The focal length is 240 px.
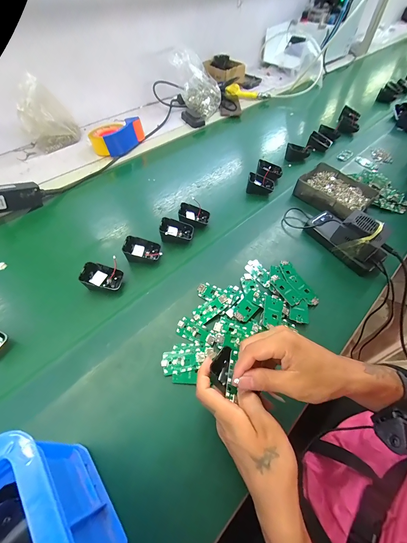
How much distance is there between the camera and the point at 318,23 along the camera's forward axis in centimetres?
117.9

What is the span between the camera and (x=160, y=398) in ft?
1.155

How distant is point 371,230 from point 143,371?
45.8 centimetres

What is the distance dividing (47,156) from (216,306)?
68.3 cm

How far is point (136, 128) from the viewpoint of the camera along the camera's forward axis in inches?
27.88

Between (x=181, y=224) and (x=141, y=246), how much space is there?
96mm

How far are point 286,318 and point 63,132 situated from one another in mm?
816

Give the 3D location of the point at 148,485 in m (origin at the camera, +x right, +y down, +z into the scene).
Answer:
(-0.066, 0.256, 0.300)

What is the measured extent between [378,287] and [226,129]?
0.744m

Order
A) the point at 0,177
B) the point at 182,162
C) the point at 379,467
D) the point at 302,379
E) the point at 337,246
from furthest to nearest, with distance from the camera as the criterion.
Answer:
the point at 182,162, the point at 0,177, the point at 337,246, the point at 379,467, the point at 302,379

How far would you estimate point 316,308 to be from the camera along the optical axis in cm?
43.7

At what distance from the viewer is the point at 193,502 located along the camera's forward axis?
29.7cm

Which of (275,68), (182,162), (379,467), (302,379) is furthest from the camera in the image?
(275,68)

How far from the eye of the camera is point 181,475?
1.021ft

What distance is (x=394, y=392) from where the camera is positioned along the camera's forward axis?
0.278 meters

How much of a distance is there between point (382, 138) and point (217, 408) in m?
0.996

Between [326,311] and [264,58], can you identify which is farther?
[264,58]

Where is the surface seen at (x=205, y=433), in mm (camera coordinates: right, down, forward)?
(4, 220, 337)

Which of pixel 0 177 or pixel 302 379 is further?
pixel 0 177

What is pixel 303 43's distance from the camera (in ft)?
3.417

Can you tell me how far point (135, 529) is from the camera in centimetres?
27.3

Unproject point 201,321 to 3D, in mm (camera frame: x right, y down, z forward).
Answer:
(-3, 83, 404)

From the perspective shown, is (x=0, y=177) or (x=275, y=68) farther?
(x=275, y=68)
